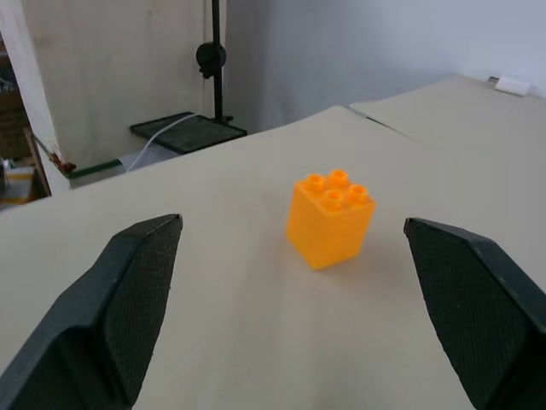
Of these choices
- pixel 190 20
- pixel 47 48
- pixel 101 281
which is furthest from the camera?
pixel 190 20

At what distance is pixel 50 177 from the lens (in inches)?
33.51

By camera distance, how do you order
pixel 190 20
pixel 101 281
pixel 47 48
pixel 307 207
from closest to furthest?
pixel 101 281 < pixel 307 207 < pixel 47 48 < pixel 190 20

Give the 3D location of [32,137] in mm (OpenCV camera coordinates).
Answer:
(-646, -187, 893)

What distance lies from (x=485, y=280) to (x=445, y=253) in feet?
0.047

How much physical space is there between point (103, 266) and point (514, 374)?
0.080 metres

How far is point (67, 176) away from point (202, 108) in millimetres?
367

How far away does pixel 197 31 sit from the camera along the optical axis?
2.690 ft

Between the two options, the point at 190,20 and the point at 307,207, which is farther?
the point at 190,20

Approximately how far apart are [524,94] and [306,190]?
0.638m

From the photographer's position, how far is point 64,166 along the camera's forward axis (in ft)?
2.365

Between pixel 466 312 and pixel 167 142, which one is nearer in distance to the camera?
pixel 466 312

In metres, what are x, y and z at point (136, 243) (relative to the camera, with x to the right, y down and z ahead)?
(-0.029, 0.008, 0.072)

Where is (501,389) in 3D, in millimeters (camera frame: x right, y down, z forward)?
(44, 35, 64)

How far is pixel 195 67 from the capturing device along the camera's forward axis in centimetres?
84.6

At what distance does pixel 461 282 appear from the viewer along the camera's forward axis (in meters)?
0.074

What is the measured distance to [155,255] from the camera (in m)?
0.080

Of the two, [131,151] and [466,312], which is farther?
[131,151]

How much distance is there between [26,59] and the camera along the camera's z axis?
0.650 metres

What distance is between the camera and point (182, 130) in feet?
2.614

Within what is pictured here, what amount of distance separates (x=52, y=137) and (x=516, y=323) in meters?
0.853

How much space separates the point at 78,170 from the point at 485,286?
830mm

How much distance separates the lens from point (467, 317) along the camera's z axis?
0.072 m
